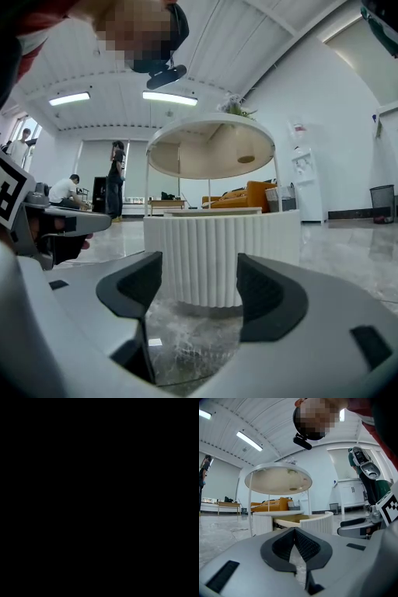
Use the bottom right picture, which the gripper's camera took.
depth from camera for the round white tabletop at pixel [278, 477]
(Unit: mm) approx. 385 millimeters
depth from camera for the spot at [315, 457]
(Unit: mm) approx. 2032 millimeters
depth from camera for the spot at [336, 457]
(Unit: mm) approx. 1863 millimeters
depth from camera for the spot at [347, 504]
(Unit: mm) approx. 1149 millimeters
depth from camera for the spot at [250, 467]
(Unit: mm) approx. 2652 millimeters
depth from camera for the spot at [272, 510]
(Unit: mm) approx. 1554 millimeters
